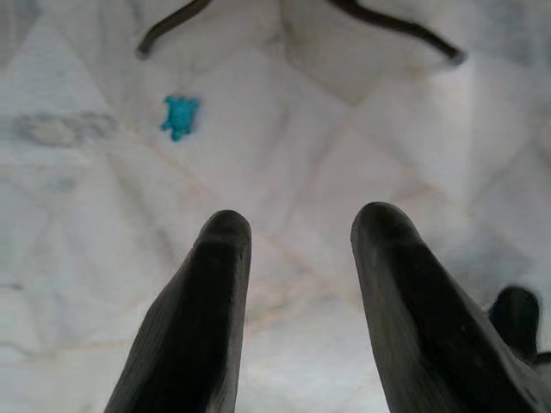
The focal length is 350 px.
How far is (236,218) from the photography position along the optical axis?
0.105 metres

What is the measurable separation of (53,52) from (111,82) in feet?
0.560

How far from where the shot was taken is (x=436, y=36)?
649 millimetres

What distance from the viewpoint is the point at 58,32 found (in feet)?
2.663

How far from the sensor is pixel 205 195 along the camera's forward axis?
27.45 inches

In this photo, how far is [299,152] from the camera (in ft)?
2.225

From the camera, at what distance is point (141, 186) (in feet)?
2.373

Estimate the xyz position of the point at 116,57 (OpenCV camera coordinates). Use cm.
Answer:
(-34.6, -32.8, 77.7)

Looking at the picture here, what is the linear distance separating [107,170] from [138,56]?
9.98 inches

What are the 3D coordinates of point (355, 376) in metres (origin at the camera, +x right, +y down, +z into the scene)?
(0.138, 0.296, 0.633)

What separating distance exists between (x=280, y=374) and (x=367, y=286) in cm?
63.4

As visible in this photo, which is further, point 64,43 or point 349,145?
point 64,43

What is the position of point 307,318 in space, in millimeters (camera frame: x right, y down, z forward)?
(56, 201, 654)

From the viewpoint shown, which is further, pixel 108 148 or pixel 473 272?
pixel 108 148

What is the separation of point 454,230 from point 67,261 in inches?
30.38

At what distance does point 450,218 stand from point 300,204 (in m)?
0.265

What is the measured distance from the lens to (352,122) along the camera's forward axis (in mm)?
667

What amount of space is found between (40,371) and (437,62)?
1012 mm

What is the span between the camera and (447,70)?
2.128ft

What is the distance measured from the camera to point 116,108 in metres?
0.757

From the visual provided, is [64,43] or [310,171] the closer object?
[310,171]
